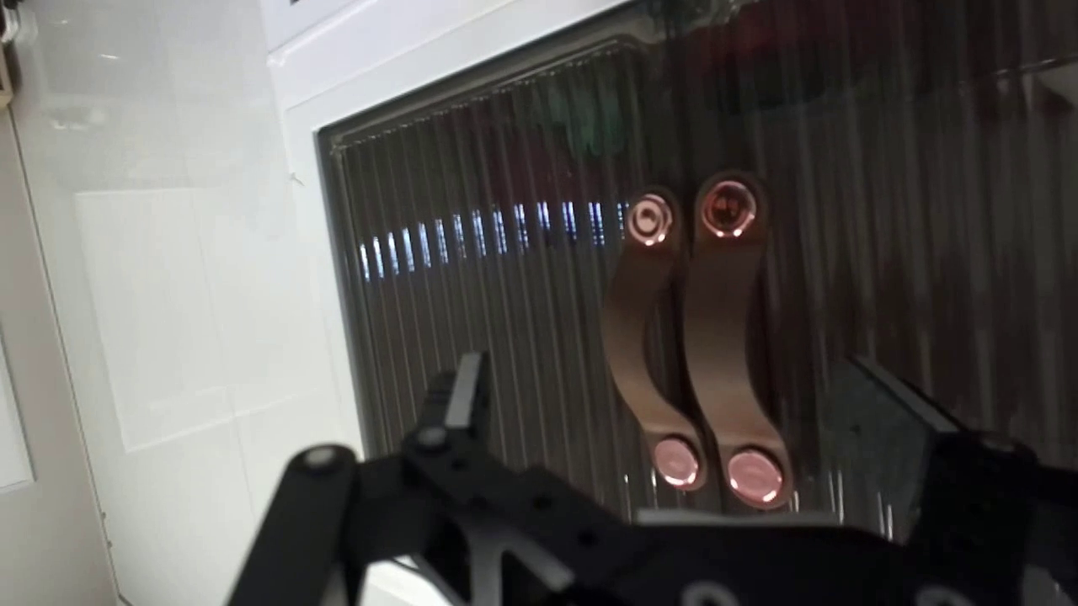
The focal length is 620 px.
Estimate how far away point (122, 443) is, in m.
1.486
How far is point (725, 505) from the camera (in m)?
0.191
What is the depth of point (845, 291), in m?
0.164
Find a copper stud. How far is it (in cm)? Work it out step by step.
Pixel: (649, 213)
Opposite edges: (633, 237), (667, 203)
Size in pixels = √((667 − 633)² + (237 − 203)²) = 48 px
True size ≈ 1.4 cm
Distance = focal length × true size / size in pixels = 620 × 1.4 / 48 = 18.1 cm
